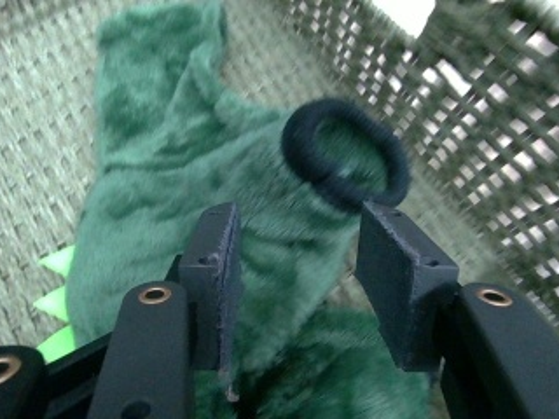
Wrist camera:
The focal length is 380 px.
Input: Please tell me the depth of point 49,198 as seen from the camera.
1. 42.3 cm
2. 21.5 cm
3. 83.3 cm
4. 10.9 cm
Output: 2.
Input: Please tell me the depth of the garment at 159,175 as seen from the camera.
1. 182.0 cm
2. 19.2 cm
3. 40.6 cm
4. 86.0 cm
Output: 2.
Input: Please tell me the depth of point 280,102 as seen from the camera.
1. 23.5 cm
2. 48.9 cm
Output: 1.
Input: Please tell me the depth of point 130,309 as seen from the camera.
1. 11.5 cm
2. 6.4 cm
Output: 2.
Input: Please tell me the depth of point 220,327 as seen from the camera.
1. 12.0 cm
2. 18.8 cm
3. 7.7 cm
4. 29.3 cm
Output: 3.
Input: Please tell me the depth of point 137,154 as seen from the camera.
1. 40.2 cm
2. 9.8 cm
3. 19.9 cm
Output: 3.
